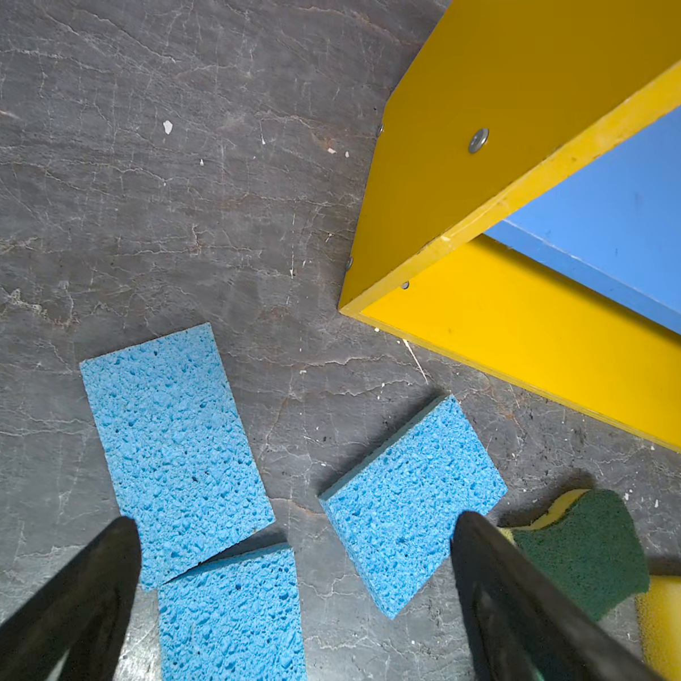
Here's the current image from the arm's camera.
> hey which is nearer the gripper tips, the pitted light-blue sponge @ <180, 459> or the green-topped sponge @ <580, 542>? Reply in plain English.
Of the pitted light-blue sponge @ <180, 459> and the green-topped sponge @ <580, 542>, the one with less distance to the fingertips is the pitted light-blue sponge.
